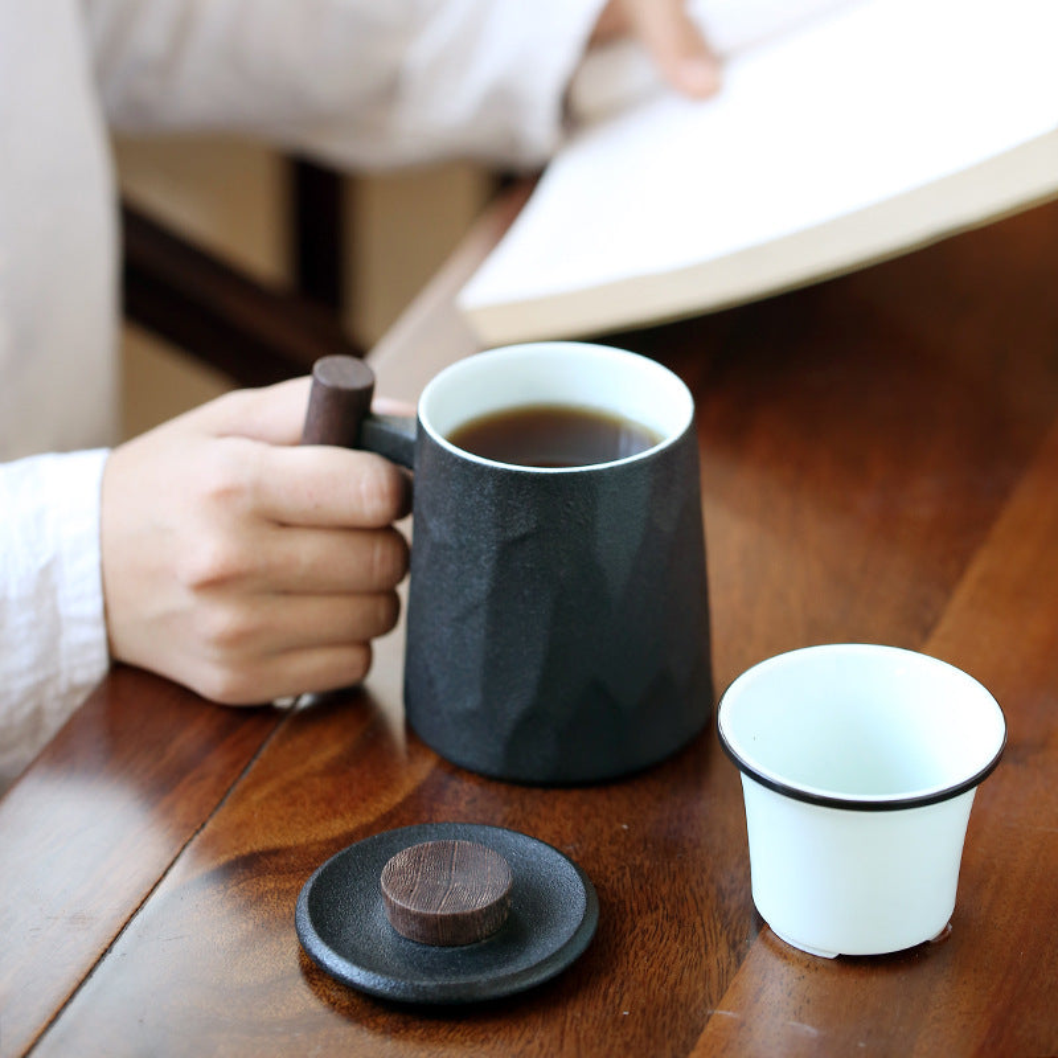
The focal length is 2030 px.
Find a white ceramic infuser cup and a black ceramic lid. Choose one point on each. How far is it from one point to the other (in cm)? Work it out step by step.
White ceramic infuser cup: at (857, 790), depth ~ 58.2 cm
Black ceramic lid: at (433, 968), depth ~ 53.1 cm
Gap across the image ~ 12.6 cm
Depth gap = 58.2 - 53.1 = 5.1 cm
Distance = sqrt(gap across the image**2 + depth gap**2) = sqrt(12.6**2 + 5.1**2) = 13.6 cm
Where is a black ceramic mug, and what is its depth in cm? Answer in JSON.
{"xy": [553, 569], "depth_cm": 58.4}
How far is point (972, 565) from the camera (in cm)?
72.9
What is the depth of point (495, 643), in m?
0.597
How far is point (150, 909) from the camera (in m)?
0.570
